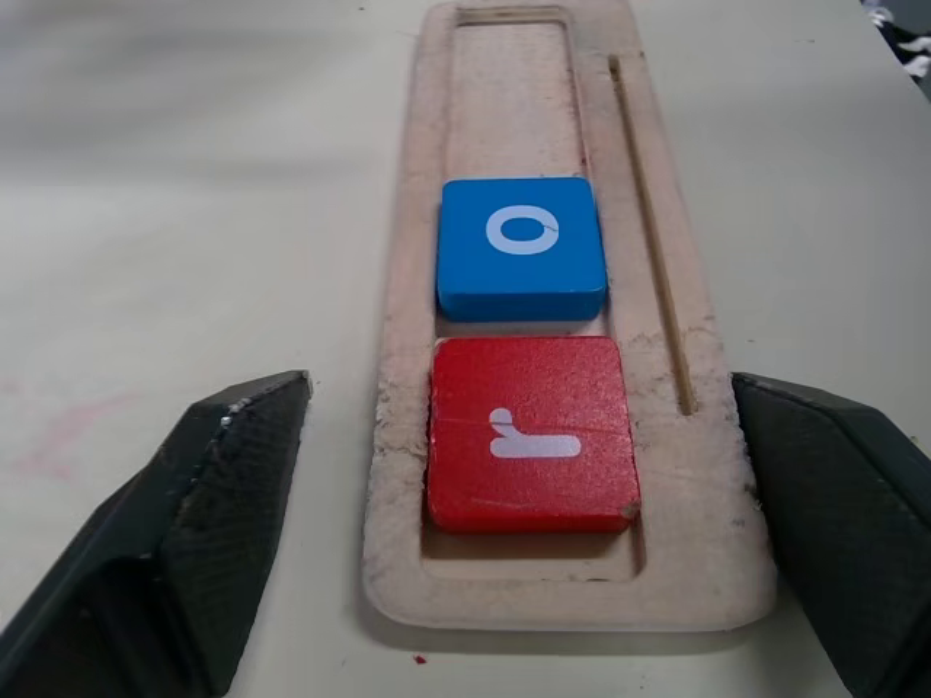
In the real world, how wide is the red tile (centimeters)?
3.1
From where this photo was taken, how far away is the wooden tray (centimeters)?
15.1
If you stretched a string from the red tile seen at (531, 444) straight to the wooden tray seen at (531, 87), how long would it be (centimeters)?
10.6
